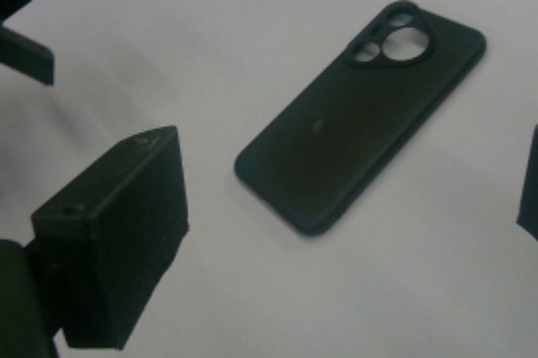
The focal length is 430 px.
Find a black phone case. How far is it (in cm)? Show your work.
Location: (360, 115)
Edge pixels: (272, 205), (440, 18)
Size in the image = √((440 - 272)² + (205 - 18)²) = 251 px
Real size ≈ 16.0 cm
Distance from the camera = focal length · real size / size in the image = 430 · 16.0 / 251 = 27.4 cm
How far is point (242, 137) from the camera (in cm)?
28.5
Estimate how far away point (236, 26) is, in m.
0.351
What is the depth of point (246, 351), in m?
0.211
